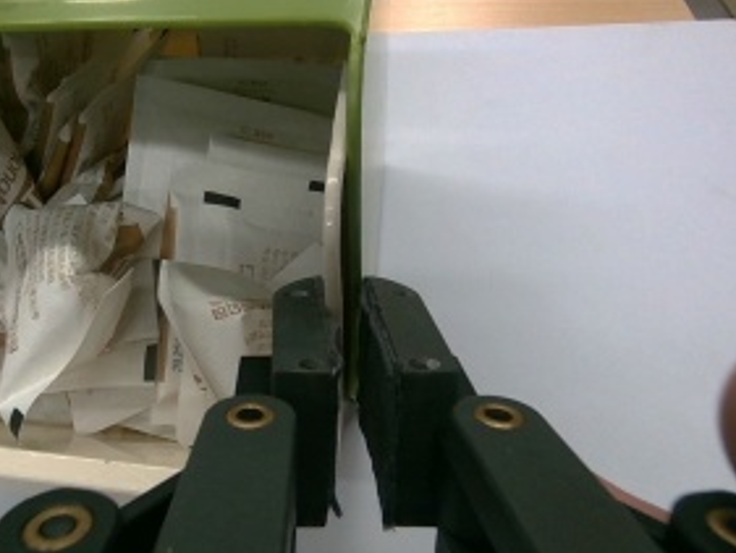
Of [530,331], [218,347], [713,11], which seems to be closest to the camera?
[218,347]

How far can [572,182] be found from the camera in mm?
250

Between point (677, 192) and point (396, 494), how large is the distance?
21.3 cm

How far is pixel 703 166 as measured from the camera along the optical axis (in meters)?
0.254

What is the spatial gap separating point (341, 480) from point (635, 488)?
0.084 m

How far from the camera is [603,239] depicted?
230mm

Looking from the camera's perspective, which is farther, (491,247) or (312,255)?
(491,247)

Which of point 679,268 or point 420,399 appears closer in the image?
point 420,399

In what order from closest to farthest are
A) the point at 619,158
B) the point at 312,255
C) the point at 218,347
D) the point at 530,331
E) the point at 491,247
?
the point at 218,347 → the point at 312,255 → the point at 530,331 → the point at 491,247 → the point at 619,158

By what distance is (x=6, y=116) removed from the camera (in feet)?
0.551

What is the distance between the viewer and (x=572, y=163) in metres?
0.257

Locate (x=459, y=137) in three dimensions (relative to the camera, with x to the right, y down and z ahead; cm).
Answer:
(4.1, -6.3, 27.0)

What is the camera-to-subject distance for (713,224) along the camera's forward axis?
0.234 metres

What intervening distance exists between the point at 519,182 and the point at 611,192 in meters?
0.036

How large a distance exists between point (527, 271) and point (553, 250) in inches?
0.60

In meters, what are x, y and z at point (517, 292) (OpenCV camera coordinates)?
(0.053, 0.006, 0.215)

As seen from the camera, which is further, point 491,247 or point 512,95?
point 512,95

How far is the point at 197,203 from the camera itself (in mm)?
126

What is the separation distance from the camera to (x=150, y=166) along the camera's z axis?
0.139 metres

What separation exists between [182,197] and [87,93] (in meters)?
0.077

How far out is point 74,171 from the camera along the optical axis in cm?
16.8

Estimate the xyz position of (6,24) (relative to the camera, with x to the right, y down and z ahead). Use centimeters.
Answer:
(-5.2, -3.7, 7.7)
